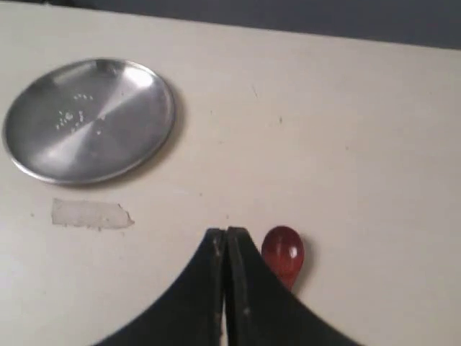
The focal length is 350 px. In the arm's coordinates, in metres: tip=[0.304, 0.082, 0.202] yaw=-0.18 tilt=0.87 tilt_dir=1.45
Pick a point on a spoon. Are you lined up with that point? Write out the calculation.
Spoon: at (282, 249)
Where the gripper would land if lowered vertically: (237, 318)
Error right in the picture ≈ 0.041 m
Error up in the picture ≈ 0.057 m
Picture right, in the arm's axes = (cos(yaw), sin(yaw)) = (cos(-0.18), sin(-0.18)) = (0.984, -0.179)
Picture up, in the arm's axes = (-sin(yaw), cos(yaw)) = (0.179, 0.984)
Move = error right × picture right + error up × picture up = 0.041 × (0.984, -0.179) + 0.057 × (0.179, 0.984) = (0.051, 0.049) m
New position = tip + move = (0.304, 0.082) + (0.051, 0.049) = (0.355, 0.131) m
Distance to move = √(0.051² + 0.049²) = 0.071 m
Lined up (within 0.02 m)? 0.071 ≥ 0.02, so no
